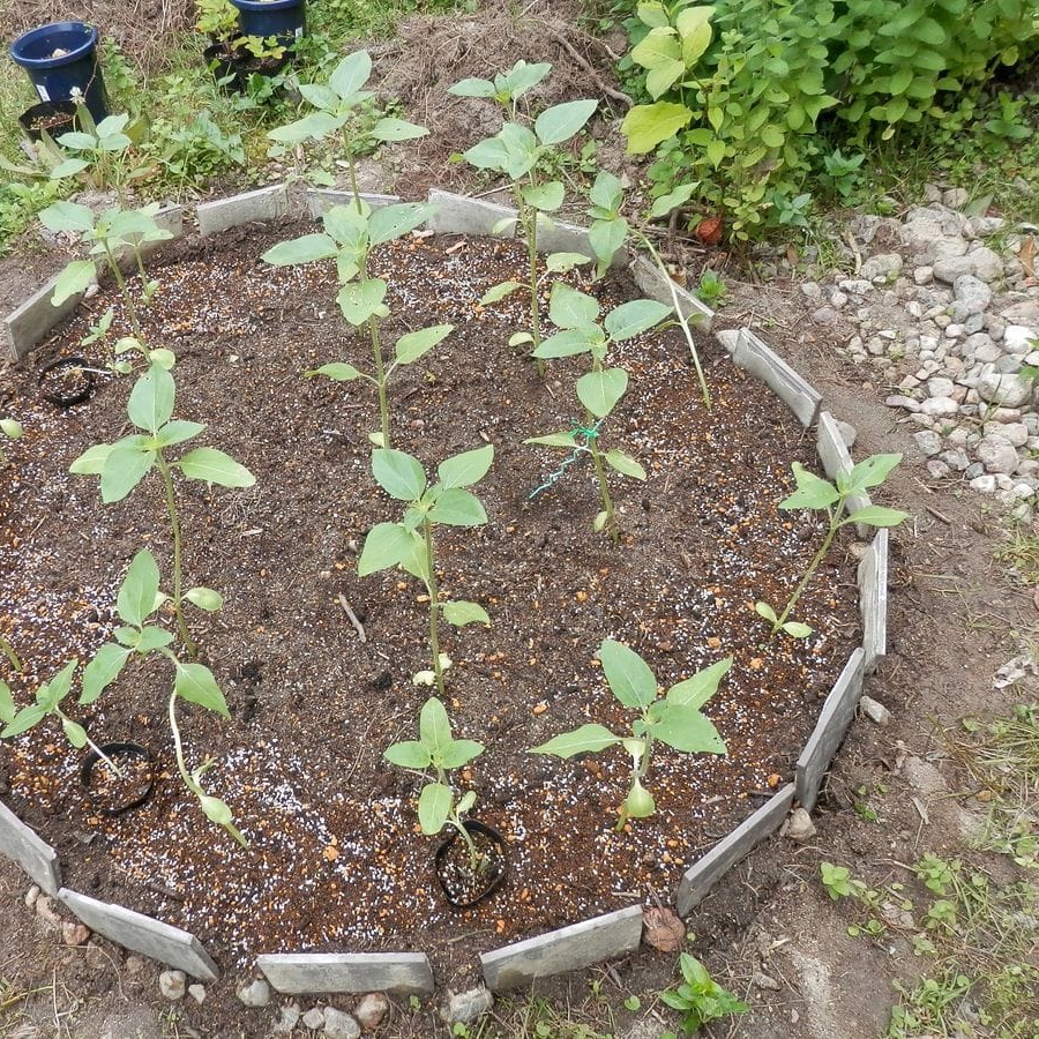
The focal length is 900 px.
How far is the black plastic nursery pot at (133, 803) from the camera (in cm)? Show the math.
Endpoints: (78, 779), (156, 779)
Physical size ~ 19.8 cm
Apparent size = 156 - 78 = 78 px
Depth = focal length * physical size / apparent size = 900 * 19.8 / 78 = 228.5 cm
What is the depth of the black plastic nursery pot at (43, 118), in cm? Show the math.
Endpoints: (18, 123), (74, 115)
Physical size ~ 25.7 cm
Apparent size = sqrt((74 - 18)**2 + (123 - 115)**2) = 57 px
Depth = focal length * physical size / apparent size = 900 * 25.7 / 57 = 405.8 cm
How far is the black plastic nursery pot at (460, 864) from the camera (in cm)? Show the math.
Endpoints: (470, 819), (470, 908)
Physical size ~ 20.4 cm
Apparent size = 908 - 819 = 89 px
Depth = focal length * physical size / apparent size = 900 * 20.4 / 89 = 206.3 cm
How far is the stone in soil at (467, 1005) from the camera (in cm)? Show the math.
Endpoints: (440, 1014), (493, 1000)
Physical size ~ 11.6 cm
Apparent size = sqrt((493 - 440)**2 + (1014 - 1000)**2) = 55 px
Depth = focal length * physical size / apparent size = 900 * 11.6 / 55 = 189.8 cm
